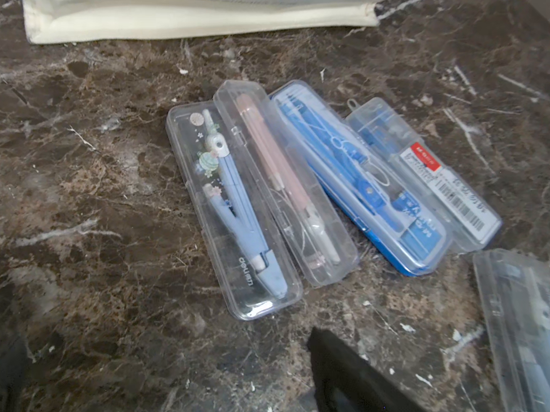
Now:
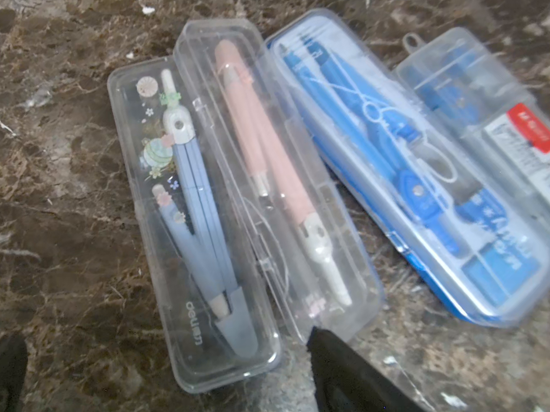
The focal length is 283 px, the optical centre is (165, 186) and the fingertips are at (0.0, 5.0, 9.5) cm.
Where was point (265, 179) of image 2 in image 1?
[280, 179]
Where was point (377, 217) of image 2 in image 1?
[347, 208]
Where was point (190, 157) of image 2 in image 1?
[228, 165]
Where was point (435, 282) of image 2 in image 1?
[386, 248]
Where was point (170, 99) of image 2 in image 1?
[211, 128]
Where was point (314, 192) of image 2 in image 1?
[308, 192]
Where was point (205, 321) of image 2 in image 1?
[251, 271]
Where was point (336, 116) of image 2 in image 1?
[315, 144]
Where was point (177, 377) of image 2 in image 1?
[233, 311]
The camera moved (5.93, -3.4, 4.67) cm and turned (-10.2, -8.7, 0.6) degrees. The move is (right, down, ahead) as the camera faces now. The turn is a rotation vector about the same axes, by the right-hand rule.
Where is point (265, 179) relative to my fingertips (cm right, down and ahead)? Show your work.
Same point in image 1: (280, 179)
Lens distortion: small
With the camera's turn undone = (280, 179) rotated by (10.2, 8.7, -0.6) degrees = (337, 124)
Shift in x = 337 - 265 = 72 px
Pixels from centre = 337 - 165 = 172 px
Depth = (focal length * move right - pixels from centre * move ahead) / shift = (283 * 5.93 - 172 * 4.67) / 72 = (1678.19 - 803.24) / 72 = 874.95 / 72 = 12.2 cm
Right of the camera = (x - centre x) * depth / focal length = (265 - 165) * 12.2 / 283 = 4.3 cm
Down from the camera = (y - centre y) * depth / focal length = (179 - 186) * 12.2 / 283 = -0.3 cm
Offset = (right, down, depth) - fingertips = (4.3, -0.3, 12.2) - (0.0, 5.0, 9.5) = (4.3, -5.3, 2.7) cm
Between the fingers? no
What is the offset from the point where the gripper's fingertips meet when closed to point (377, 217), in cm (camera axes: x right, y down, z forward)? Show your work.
Same point in image 1: (347, 208)
Lens distortion: small
With the camera's turn undone = (347, 208) rotated by (10.2, 8.7, -0.6) degrees = (416, 155)
Shift in y = 155 - 217 = -62 px
Pixels from centre = 155 - 186 = -31 px
Depth = (focal length * move down - pixels from centre * move ahead) / shift = (283 * (-3.4) - (-31) * 4.67) / (-62) = (-962.2 - (-144.77)) / (-62) = -817.43 / (-62) = 13.2 cm
Right of the camera = (x - centre x) * depth / focal length = (377 - 165) * 13.2 / 283 = 9.9 cm
Down from the camera = (y - centre y) * depth / focal length = (217 - 186) * 13.2 / 283 = 1.4 cm
Offset = (right, down, depth) - fingertips = (9.9, 1.4, 13.2) - (0.0, 5.0, 9.5) = (9.9, -3.6, 3.7) cm
Between the fingers? no
